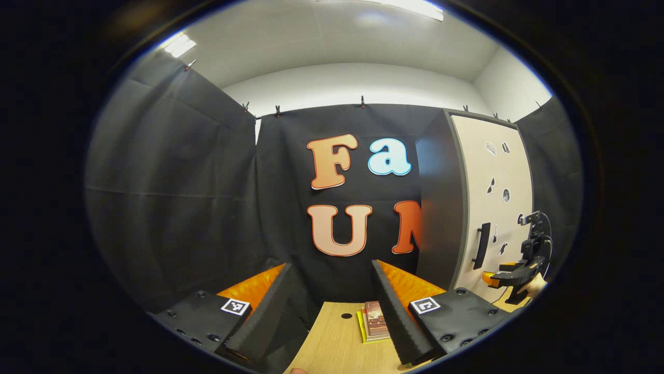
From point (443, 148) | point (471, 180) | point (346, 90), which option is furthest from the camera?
point (346, 90)

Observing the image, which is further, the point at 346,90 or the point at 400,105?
the point at 346,90

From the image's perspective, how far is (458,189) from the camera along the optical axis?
34.8cm

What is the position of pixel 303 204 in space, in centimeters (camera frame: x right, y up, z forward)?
(-14.9, -9.8, 87.2)

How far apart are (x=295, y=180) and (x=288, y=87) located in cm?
118.6

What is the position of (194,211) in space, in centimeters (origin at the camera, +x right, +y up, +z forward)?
(-47.8, -8.9, 43.4)

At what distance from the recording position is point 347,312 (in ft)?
2.081

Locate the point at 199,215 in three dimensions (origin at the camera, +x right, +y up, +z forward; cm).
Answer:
(-47.3, -10.9, 45.6)

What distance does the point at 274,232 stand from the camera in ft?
2.804

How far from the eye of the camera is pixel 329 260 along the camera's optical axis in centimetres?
82.1

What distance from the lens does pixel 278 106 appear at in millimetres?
946

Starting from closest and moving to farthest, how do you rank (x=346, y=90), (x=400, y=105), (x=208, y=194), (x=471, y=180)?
(x=471, y=180), (x=208, y=194), (x=400, y=105), (x=346, y=90)

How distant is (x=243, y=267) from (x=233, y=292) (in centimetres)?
71.2

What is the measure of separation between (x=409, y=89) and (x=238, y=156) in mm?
1572

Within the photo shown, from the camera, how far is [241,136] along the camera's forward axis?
76.4 centimetres

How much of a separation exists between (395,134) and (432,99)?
921mm

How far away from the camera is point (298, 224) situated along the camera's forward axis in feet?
2.874

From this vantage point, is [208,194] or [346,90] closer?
[208,194]

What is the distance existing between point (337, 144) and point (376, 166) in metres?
0.254

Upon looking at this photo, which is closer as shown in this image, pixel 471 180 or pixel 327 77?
pixel 471 180

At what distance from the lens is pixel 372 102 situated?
899mm

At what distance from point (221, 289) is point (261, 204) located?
0.551 metres

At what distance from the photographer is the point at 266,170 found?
0.888 metres
